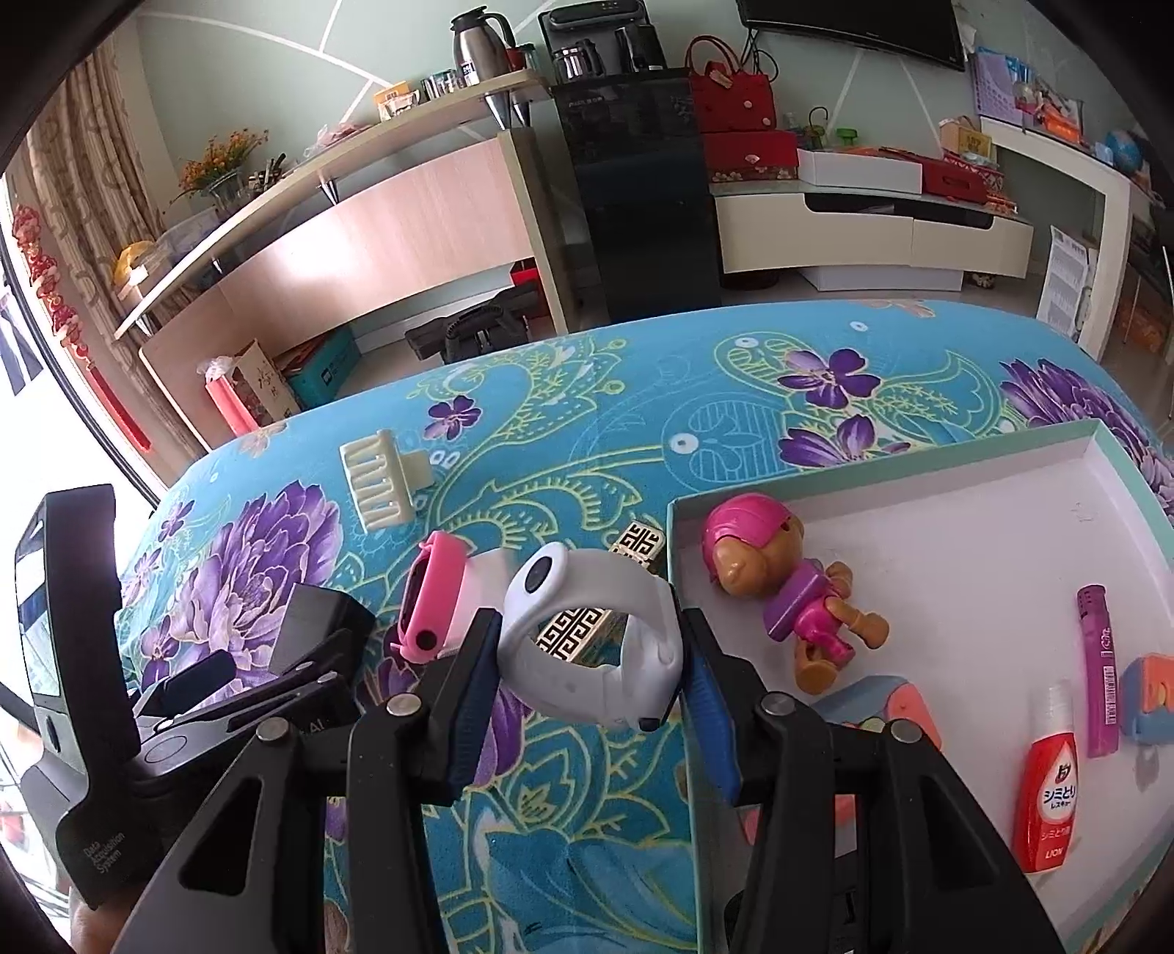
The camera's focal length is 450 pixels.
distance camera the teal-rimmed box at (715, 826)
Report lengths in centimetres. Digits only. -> 10.9
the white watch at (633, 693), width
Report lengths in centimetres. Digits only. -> 4.2
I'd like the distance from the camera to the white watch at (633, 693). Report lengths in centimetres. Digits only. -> 10.8
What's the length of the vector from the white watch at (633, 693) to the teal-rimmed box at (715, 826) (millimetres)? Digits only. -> 59
